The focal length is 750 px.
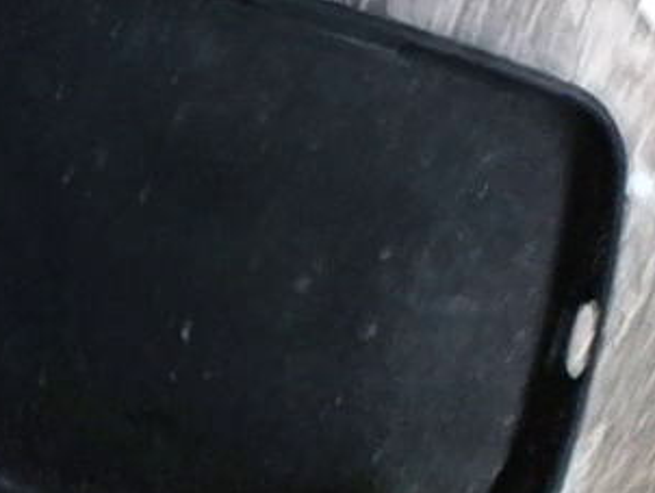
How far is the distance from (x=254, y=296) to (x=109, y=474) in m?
0.033

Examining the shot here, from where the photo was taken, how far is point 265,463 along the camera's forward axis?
10.5 centimetres

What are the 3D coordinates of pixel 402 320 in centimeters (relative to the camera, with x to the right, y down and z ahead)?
(1.1, 1.1, 11.0)

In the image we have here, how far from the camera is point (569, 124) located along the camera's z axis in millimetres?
117

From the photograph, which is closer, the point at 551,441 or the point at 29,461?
the point at 29,461

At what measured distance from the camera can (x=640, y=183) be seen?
0.403 feet

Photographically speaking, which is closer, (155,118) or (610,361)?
(155,118)

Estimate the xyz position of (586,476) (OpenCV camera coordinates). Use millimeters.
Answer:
(46, 41, 123)

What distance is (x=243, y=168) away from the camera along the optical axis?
0.334 feet

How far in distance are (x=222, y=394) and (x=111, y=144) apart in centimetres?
3.8

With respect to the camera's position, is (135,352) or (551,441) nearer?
(135,352)

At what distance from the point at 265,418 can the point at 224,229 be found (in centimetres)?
2.8

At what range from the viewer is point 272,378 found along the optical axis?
4.13 inches

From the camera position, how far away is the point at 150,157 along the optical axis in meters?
0.098

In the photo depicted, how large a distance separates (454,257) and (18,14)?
0.072 m

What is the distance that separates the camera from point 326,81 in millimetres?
105

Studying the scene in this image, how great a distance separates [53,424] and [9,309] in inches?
0.67

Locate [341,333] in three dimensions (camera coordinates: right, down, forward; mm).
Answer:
(2, 13, 107)

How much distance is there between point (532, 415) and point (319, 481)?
0.037m

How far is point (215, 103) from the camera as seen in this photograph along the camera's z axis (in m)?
0.100

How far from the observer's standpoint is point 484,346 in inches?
4.51
